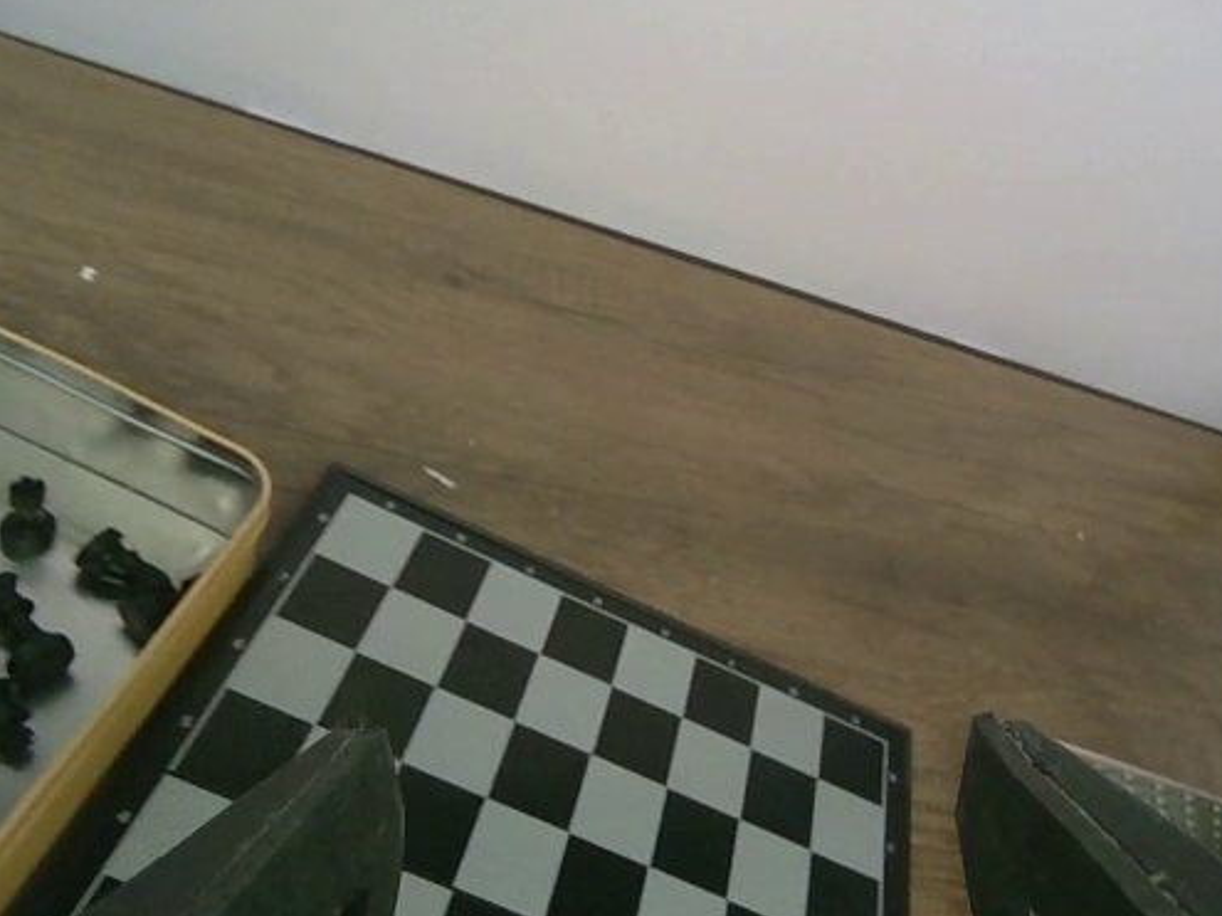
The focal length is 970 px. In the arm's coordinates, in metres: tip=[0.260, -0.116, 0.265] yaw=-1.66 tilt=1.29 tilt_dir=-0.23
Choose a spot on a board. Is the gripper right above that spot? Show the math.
Board: pixel (652, 823)
Spot straight below the gripper: below the picture
Offset right in the picture ≈ 0.098 m
Offset up in the picture ≈ 0.114 m
Picture right, in the arm's axes = (cos(yaw), sin(yaw)) = (cos(-1.66), sin(-1.66)) = (-0.089, -0.996)
Picture up, in the arm's axes = (-sin(yaw), cos(yaw)) = (0.996, -0.089)
Move = offset right × picture right + offset up × picture up = 0.098 × (-0.089, -0.996) + 0.114 × (0.996, -0.089) = (0.105, -0.108) m
Goal = tip + move = (0.260, -0.116) + (0.105, -0.108) = (0.365, -0.224) m
Length of the move = √(0.105² + (-0.108)²) = 0.151 m
Lined up (within 0.02 m)? 0.151 ≥ 0.02, so no
